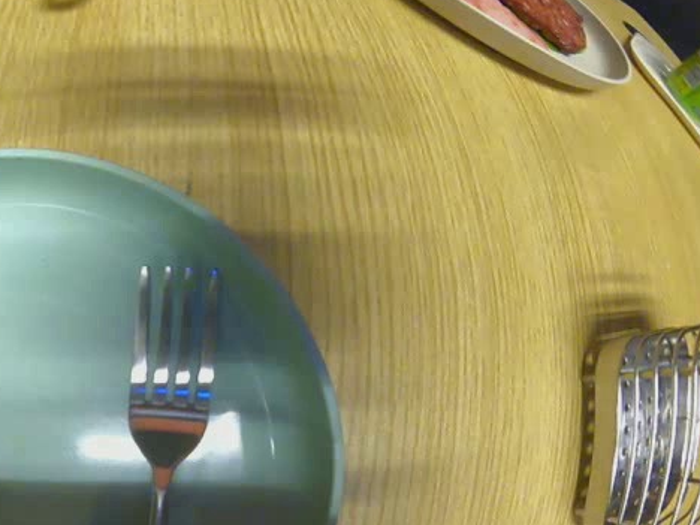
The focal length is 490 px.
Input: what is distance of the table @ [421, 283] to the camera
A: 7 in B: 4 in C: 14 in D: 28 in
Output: A
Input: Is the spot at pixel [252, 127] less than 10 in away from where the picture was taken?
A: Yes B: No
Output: A
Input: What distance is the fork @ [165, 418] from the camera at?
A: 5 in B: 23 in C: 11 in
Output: A
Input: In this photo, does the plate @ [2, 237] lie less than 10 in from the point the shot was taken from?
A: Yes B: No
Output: A
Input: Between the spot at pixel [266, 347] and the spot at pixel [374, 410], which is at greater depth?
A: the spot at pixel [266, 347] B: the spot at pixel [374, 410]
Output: B
